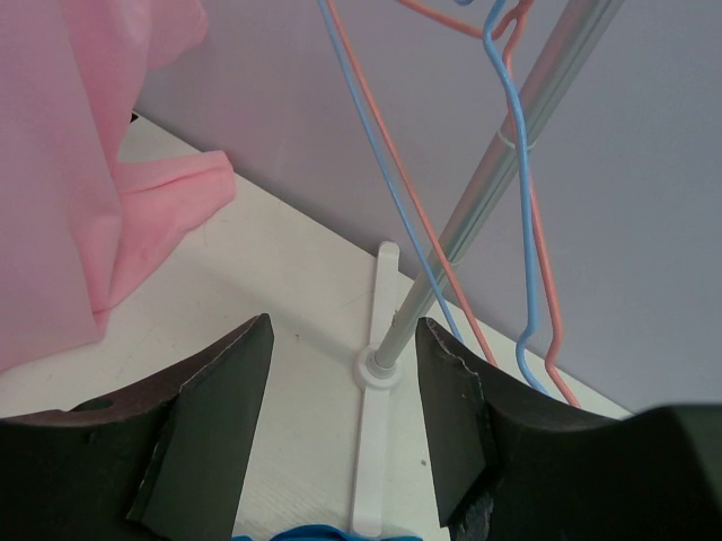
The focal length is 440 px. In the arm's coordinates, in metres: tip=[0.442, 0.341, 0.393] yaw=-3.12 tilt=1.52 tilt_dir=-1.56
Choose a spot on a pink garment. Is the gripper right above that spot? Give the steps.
Pink garment: at (91, 222)
Spot straight below the gripper: (266, 503)
Error right in the picture ≈ -0.215 m
Error up in the picture ≈ 0.235 m
Picture right, in the arm's axes = (cos(yaw), sin(yaw)) = (cos(-3.12), sin(-3.12)) = (-1.000, -0.022)
Picture up, in the arm's axes = (-sin(yaw), cos(yaw)) = (0.022, -1.000)
Move = error right × picture right + error up × picture up = -0.215 × (-1.000, -0.022) + 0.235 × (0.022, -1.000) = (0.220, -0.230) m
Goal = tip + move = (0.442, 0.341) + (0.220, -0.230) = (0.662, 0.111) m
Distance to move = √(0.220² + (-0.230)²) = 0.318 m
Lined up (within 0.02 m)? 0.318 ≥ 0.02, so no
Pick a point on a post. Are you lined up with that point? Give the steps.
Post: at (584, 19)
Spot straight below the gripper: (266, 503)
Error right in the picture ≈ 0.085 m
Error up in the picture ≈ 0.118 m
Picture right, in the arm's axes = (cos(yaw), sin(yaw)) = (cos(-3.12), sin(-3.12)) = (-1.000, -0.022)
Picture up, in the arm's axes = (-sin(yaw), cos(yaw)) = (0.022, -1.000)
Move = error right × picture right + error up × picture up = 0.085 × (-1.000, -0.022) + 0.118 × (0.022, -1.000) = (-0.082, -0.120) m
Goal = tip + move = (0.442, 0.341) + (-0.082, -0.120) = (0.360, 0.221) m
Distance to move = √((-0.082)² + (-0.120)²) = 0.145 m
Lined up (within 0.02 m)? 0.145 ≥ 0.02, so no
